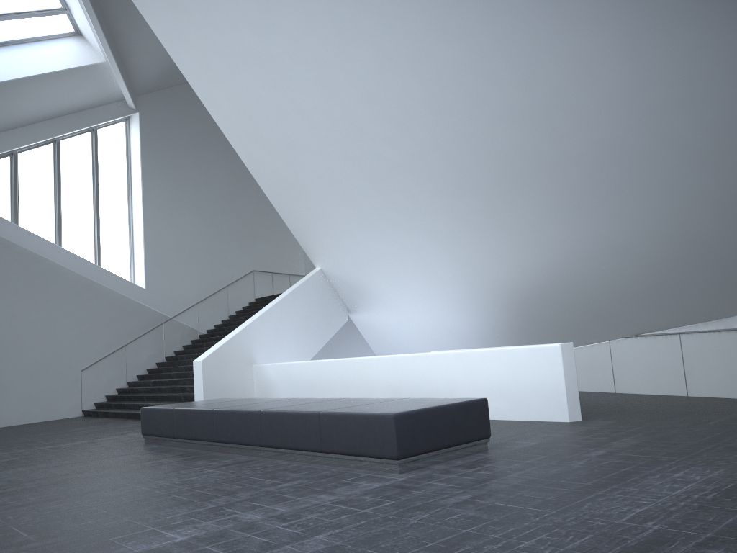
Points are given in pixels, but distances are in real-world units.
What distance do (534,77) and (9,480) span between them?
8.28 m

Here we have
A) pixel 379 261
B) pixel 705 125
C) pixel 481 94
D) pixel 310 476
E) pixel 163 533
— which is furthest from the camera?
pixel 379 261

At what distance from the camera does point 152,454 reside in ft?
28.7

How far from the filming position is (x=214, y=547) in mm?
4102

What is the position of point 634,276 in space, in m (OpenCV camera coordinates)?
(4.51, -0.01, 10.82)

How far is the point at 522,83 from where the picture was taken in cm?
883

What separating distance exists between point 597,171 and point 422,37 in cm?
320

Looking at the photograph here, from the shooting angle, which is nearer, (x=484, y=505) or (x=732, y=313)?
(x=484, y=505)

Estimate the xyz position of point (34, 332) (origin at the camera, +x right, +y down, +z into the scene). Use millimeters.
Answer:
(-8927, 1489, 17043)

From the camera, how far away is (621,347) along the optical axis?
12599 millimetres

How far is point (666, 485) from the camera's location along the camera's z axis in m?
4.83

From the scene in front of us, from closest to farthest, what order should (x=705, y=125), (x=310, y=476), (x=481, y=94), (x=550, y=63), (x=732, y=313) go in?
(x=310, y=476)
(x=705, y=125)
(x=550, y=63)
(x=481, y=94)
(x=732, y=313)

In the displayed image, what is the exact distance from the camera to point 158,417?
975cm

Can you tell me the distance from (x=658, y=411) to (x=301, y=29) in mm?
8177

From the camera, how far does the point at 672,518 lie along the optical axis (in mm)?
3970

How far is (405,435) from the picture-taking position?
20.2 feet

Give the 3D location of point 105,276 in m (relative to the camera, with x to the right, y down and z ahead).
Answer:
(-7.89, 0.01, 19.14)

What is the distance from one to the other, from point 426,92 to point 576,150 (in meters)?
2.50

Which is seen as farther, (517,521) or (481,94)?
(481,94)

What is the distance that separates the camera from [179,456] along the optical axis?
8419 mm

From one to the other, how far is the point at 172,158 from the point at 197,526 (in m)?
19.1

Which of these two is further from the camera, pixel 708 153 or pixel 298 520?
pixel 708 153

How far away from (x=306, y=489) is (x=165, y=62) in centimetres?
1828
